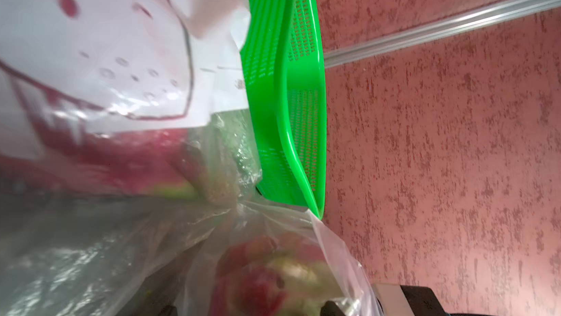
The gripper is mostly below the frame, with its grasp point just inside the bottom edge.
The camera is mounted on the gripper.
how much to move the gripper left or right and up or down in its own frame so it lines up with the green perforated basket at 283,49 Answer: 2.9 centimeters to the right / 9.5 centimeters up
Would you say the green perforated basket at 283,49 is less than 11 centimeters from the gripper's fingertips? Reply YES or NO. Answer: NO
